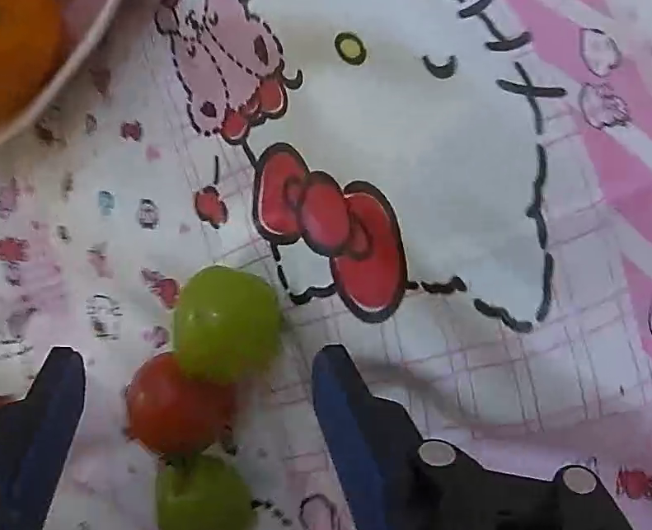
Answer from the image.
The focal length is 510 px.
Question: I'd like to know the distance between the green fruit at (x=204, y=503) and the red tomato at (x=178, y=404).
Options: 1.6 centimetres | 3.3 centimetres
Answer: 3.3 centimetres

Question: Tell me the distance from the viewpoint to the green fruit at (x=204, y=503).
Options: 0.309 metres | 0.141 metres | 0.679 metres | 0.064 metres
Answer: 0.141 metres

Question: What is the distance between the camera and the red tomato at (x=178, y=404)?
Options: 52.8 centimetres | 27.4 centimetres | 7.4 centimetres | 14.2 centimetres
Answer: 14.2 centimetres

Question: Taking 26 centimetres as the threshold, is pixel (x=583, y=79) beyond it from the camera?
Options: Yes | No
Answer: No

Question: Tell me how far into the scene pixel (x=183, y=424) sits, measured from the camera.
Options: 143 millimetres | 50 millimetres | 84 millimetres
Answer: 143 millimetres

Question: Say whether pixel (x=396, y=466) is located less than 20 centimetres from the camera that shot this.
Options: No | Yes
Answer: Yes

